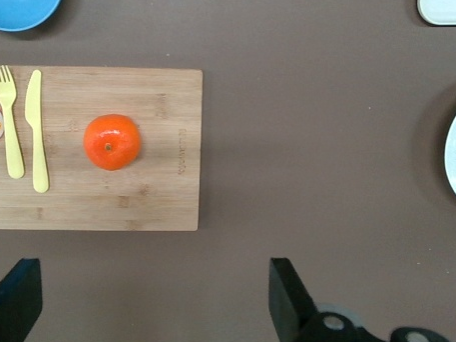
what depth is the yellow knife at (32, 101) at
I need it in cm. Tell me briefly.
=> Relative to the camera, the yellow knife at (32, 101) sits at a depth of 53.2 cm.
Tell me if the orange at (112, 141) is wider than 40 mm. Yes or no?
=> Yes.
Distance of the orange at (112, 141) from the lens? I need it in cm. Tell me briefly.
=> The orange at (112, 141) sits 49.1 cm from the camera.
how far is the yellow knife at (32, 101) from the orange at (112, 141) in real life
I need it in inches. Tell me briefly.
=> The 3D distance between the orange at (112, 141) and the yellow knife at (32, 101) comes to 5.3 in.
